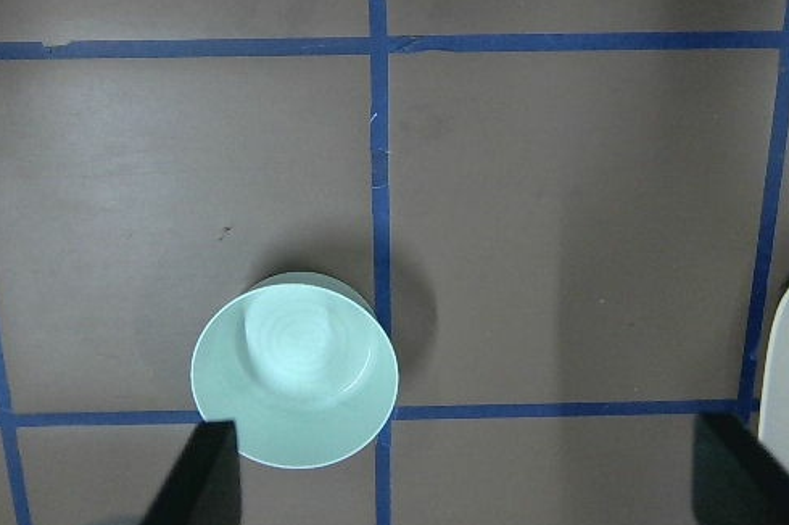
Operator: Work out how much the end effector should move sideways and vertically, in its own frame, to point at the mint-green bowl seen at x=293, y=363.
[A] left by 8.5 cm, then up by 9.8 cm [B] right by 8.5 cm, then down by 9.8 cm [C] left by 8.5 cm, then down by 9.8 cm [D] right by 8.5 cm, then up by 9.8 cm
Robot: [C]
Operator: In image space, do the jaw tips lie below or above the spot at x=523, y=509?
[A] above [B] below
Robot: [A]
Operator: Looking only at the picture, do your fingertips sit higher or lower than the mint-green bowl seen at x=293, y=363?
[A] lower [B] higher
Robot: [A]
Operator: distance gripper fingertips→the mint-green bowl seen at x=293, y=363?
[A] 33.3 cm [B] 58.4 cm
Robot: [A]
